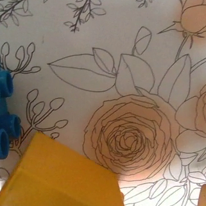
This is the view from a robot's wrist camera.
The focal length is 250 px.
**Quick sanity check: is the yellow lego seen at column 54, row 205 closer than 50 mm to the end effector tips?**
yes

